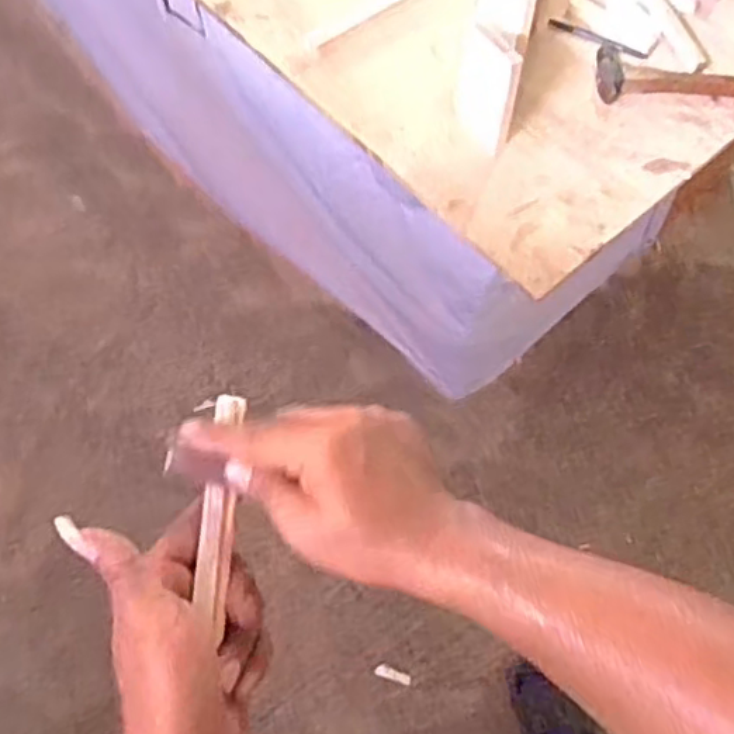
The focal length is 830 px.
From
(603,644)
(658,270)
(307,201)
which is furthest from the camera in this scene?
(658,270)

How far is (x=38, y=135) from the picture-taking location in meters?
1.926

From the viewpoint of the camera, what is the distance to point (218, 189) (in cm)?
180.4

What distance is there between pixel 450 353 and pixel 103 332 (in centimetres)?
70.7

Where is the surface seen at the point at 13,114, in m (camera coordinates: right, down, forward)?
(-0.836, -0.600, 1.946)

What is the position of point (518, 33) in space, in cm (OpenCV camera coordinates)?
(18.2, -40.2, 95.6)

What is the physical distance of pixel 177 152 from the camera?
6.071ft

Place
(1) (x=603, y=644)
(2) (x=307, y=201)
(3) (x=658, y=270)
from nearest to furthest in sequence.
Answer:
(1) (x=603, y=644), (2) (x=307, y=201), (3) (x=658, y=270)

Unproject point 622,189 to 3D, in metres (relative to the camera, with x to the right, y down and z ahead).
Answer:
(0.314, -0.220, 0.996)

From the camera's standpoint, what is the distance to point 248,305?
1724mm

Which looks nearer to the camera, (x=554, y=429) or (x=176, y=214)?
(x=554, y=429)

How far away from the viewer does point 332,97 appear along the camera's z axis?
1.058 meters

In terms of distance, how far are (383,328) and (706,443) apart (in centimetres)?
66.6

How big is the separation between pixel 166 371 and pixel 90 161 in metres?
0.599

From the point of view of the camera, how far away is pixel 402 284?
1474 millimetres

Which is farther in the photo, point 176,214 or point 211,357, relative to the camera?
point 176,214

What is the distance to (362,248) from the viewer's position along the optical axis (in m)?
1.525

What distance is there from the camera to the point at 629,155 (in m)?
1.023

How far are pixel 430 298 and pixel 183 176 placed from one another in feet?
2.511

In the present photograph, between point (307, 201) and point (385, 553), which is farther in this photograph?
point (307, 201)

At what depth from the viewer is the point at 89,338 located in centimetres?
171.8

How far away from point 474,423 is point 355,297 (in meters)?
0.341

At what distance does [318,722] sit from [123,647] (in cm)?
107.2
